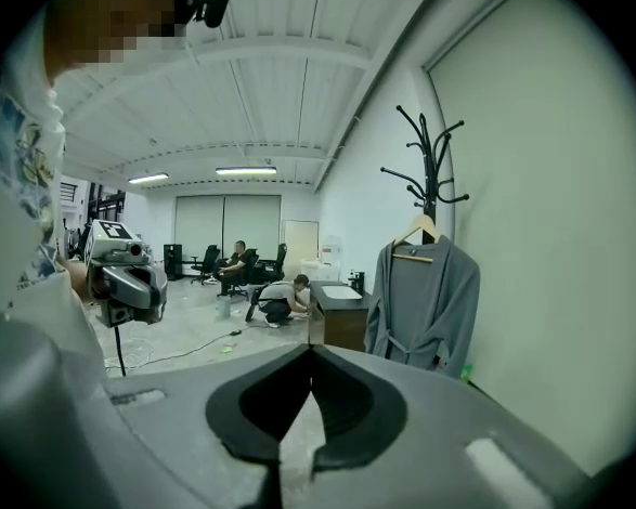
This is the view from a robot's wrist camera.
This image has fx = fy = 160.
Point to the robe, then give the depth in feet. (425,299), 1.5 feet
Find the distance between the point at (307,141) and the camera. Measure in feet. I'd say 8.1 feet.
